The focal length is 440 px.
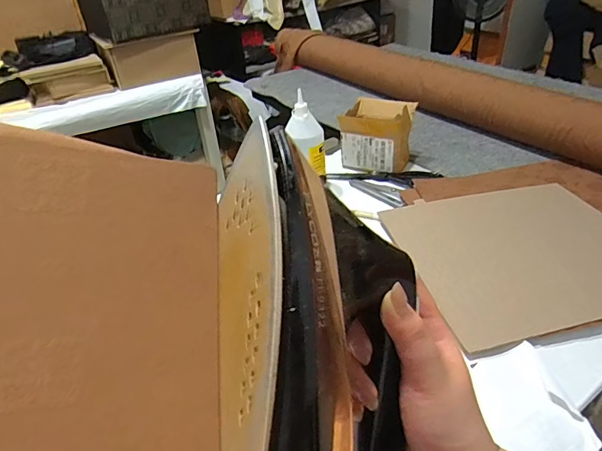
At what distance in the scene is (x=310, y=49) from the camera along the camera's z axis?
150.3 centimetres

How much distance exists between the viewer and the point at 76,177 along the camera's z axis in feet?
0.748

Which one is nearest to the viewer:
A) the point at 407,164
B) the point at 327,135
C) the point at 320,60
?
the point at 407,164

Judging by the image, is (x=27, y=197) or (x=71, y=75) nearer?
(x=27, y=197)

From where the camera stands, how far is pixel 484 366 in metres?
0.508

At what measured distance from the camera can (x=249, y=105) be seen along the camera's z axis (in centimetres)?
216.0

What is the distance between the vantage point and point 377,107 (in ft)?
3.033

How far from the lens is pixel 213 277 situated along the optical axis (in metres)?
0.240

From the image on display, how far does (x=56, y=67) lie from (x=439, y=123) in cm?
131.8

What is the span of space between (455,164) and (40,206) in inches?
33.72

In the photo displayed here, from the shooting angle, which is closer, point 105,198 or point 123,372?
point 123,372

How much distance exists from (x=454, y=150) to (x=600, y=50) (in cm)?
156.8

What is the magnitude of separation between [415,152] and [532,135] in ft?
0.803

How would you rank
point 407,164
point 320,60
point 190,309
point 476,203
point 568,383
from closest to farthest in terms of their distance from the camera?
point 190,309 → point 568,383 → point 476,203 → point 407,164 → point 320,60

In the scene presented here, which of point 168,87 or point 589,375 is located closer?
point 589,375

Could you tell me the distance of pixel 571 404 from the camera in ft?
1.513

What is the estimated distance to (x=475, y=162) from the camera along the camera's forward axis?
3.055 ft

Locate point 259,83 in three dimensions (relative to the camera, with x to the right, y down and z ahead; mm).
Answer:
(-138, -480, 1476)

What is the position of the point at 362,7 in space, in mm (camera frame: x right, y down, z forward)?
(366, -1289, 2569)

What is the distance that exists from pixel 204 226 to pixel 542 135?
0.883m

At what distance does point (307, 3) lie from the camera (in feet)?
7.587

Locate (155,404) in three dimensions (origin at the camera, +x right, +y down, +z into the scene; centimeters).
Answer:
(-6.9, 8.5, 20.9)

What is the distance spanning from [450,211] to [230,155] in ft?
5.097
